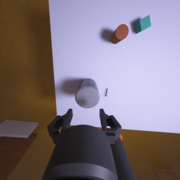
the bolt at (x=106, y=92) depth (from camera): 32.3 cm
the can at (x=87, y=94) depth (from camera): 21.1 cm
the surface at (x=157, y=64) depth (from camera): 28.6 cm
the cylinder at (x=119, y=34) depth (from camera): 20.2 cm
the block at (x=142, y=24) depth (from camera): 21.8 cm
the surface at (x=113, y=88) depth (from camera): 32.2 cm
